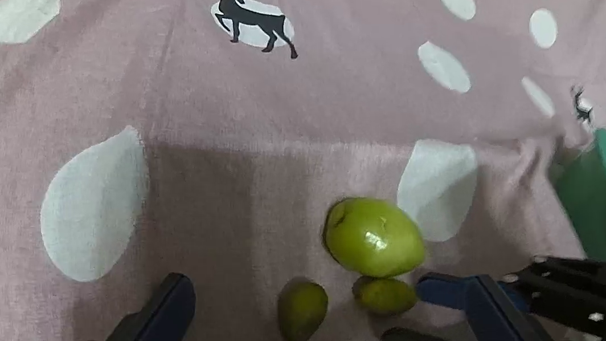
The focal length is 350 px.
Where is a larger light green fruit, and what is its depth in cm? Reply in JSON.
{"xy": [368, 234], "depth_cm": 15.1}
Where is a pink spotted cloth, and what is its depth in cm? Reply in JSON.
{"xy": [81, 139], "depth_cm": 13.8}
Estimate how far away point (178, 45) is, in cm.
18.7
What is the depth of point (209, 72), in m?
0.180
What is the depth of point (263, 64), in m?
0.214
